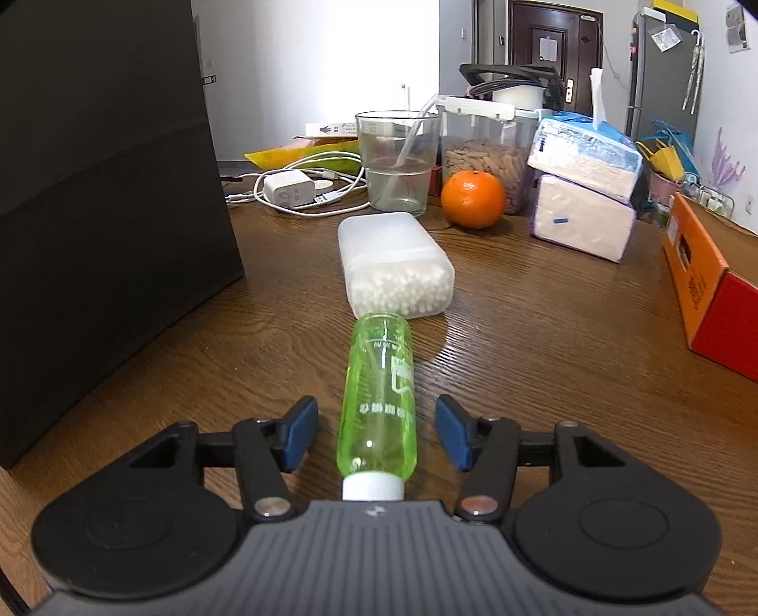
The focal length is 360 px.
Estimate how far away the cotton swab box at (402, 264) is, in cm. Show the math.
Real size ≈ 6.5 cm
Opposite edges: (343, 272), (448, 259)
Size in pixels = sqrt((448 - 343)^2 + (272 - 259)^2) = 106 px
Distance = focal length * real size / size in pixels = 360 * 6.5 / 106 = 22.1 cm
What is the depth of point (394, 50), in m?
2.059
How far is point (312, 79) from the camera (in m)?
2.500
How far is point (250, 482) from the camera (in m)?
0.067
